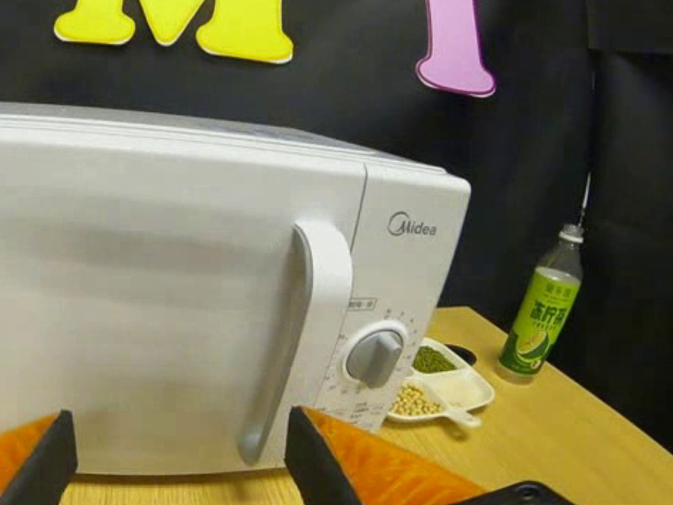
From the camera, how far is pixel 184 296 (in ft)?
0.610

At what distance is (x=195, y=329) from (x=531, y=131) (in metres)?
0.822

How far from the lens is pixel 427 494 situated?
0.320ft

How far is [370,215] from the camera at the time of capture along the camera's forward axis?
0.706 ft

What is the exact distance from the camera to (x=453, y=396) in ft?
1.389

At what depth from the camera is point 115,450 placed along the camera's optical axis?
20.7 cm

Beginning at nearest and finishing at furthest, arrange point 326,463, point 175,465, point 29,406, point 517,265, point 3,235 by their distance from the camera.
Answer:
point 326,463
point 3,235
point 29,406
point 175,465
point 517,265

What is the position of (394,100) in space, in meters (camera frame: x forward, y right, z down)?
(0.668, 0.102, -0.259)

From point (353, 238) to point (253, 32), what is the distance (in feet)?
1.597

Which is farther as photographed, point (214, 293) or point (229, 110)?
point (229, 110)

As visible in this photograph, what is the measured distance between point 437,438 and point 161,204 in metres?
0.330

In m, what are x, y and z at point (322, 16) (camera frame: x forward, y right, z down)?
(0.585, 0.003, -0.385)

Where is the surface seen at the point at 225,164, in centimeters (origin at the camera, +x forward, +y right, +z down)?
(17.2, -4.3, -4.0)

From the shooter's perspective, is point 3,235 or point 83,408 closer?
point 3,235

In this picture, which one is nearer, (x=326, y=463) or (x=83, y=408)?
(x=326, y=463)

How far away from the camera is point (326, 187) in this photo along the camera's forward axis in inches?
7.77

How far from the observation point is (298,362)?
19.4 centimetres

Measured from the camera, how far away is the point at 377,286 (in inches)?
9.24

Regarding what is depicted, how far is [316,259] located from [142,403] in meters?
0.119

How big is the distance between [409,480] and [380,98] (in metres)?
0.643

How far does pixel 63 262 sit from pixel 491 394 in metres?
0.414

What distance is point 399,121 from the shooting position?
0.682 meters

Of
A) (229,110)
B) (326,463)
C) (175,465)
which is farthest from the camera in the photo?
(229,110)
